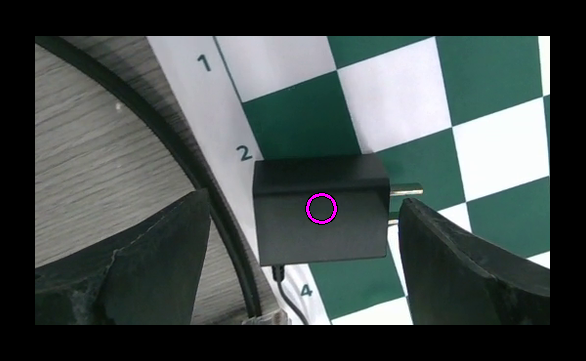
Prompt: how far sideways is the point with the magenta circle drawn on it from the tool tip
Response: right by 0.8 centimeters

